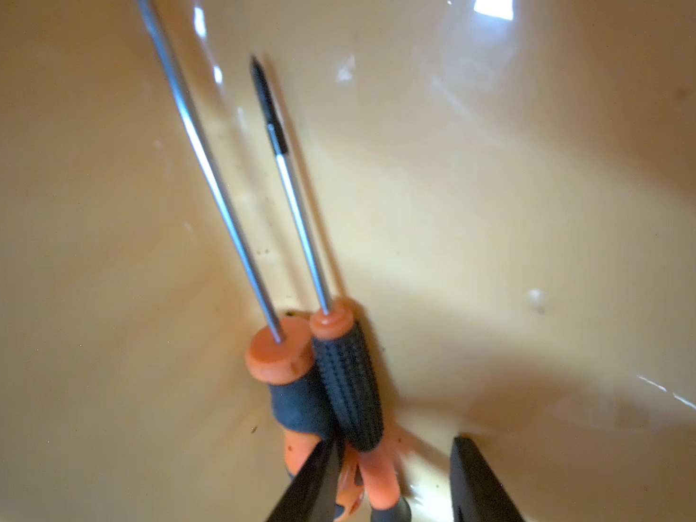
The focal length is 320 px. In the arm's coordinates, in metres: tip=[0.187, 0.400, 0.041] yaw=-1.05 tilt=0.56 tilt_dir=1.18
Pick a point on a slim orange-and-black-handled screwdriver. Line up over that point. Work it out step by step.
Slim orange-and-black-handled screwdriver: pixel (348, 384)
Spot straight below the gripper: (405, 444)
Error right in the picture ≈ -0.010 m
Error up in the picture ≈ 0.023 m
Picture right, in the arm's axes = (cos(yaw), sin(yaw)) = (cos(-1.05), sin(-1.05)) = (0.498, -0.867)
Picture up, in the arm's axes = (-sin(yaw), cos(yaw)) = (0.867, 0.498)
Move = error right · picture right + error up · picture up = -0.010 · (0.498, -0.867) + 0.023 · (0.867, 0.498) = (0.015, 0.020) m
New position = tip + move = (0.187, 0.400) + (0.015, 0.020) = (0.202, 0.420) m
Length of the move = √(0.015² + 0.020²) = 0.025 m
Lined up already (within 0.02 m)? 0.025 ≥ 0.02, so no
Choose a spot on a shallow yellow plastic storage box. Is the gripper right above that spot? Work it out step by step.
Shallow yellow plastic storage box: pixel (587, 197)
Spot straight below the gripper: (405, 444)
Error right in the picture ≈ 0.045 m
Error up in the picture ≈ 0.066 m
Picture right, in the arm's axes = (cos(yaw), sin(yaw)) = (cos(-1.05), sin(-1.05)) = (0.498, -0.867)
Picture up, in the arm's axes = (-sin(yaw), cos(yaw)) = (0.867, 0.498)
Move = error right · picture right + error up · picture up = 0.045 · (0.498, -0.867) + 0.066 · (0.867, 0.498) = (0.080, -0.006) m
New position = tip + move = (0.187, 0.400) + (0.080, -0.006) = (0.267, 0.394) m
Length of the move = √(0.080² + (-0.006)²) = 0.080 m
Lined up (within 0.02 m)? 0.080 ≥ 0.02, so no
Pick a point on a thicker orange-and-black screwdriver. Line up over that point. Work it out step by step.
Thicker orange-and-black screwdriver: pixel (286, 362)
Spot straight below the gripper: (405, 444)
Error right in the picture ≈ -0.026 m
Error up in the picture ≈ 0.030 m
Picture right, in the arm's axes = (cos(yaw), sin(yaw)) = (cos(-1.05), sin(-1.05)) = (0.498, -0.867)
Picture up, in the arm's axes = (-sin(yaw), cos(yaw)) = (0.867, 0.498)
Move = error right · picture right + error up · picture up = -0.026 · (0.498, -0.867) + 0.030 · (0.867, 0.498) = (0.013, 0.037) m
New position = tip + move = (0.187, 0.400) + (0.013, 0.037) = (0.200, 0.437) m
Length of the move = √(0.013² + 0.037²) = 0.039 m
Lined up already (within 0.02 m)? 0.039 ≥ 0.02, so no
